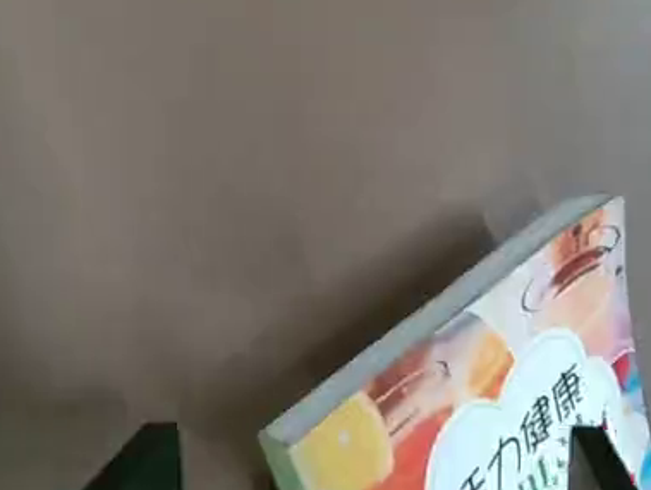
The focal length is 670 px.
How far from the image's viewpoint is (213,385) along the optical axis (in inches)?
8.02

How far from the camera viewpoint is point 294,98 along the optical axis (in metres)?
0.226

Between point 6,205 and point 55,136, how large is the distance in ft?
0.071

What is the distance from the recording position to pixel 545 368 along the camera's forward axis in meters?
0.247

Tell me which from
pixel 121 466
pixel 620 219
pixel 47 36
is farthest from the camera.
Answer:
pixel 620 219

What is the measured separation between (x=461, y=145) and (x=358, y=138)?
0.180 ft

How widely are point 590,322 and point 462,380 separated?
0.081 metres

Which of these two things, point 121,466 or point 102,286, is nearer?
point 121,466

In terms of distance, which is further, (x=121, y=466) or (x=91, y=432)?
(x=91, y=432)

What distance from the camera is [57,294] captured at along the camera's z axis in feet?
0.590

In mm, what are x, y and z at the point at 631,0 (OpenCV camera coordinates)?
(180, -145, 369)

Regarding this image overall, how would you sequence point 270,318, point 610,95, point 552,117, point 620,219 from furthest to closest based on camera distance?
point 610,95
point 552,117
point 620,219
point 270,318

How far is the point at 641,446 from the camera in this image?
0.985 feet

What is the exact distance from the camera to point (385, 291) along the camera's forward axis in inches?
9.67

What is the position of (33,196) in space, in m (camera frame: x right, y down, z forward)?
(-0.073, -0.012, 0.178)

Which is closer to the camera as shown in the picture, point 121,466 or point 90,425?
point 121,466

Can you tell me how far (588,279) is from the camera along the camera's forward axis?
0.855 feet

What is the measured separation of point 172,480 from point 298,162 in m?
0.114

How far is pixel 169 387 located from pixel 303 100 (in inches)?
3.99

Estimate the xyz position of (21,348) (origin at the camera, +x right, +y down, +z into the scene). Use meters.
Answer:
(-0.074, 0.025, 0.175)

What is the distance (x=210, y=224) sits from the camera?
0.674 feet

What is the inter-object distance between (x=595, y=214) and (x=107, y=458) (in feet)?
0.630

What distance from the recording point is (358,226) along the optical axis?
0.239 m
